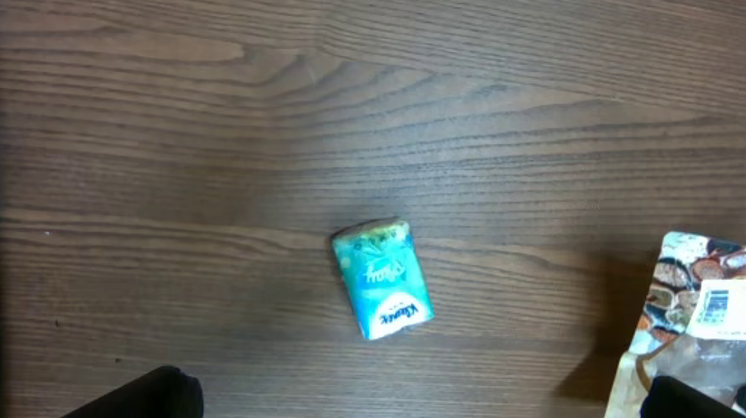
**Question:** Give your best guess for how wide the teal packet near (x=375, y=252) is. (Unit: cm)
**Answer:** ~5.0 centimeters

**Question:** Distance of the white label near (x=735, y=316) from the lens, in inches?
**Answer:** ~10.5 inches

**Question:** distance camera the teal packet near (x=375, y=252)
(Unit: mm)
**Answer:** ~310 millimeters

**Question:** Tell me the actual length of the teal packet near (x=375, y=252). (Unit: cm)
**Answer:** ~7.7 centimeters

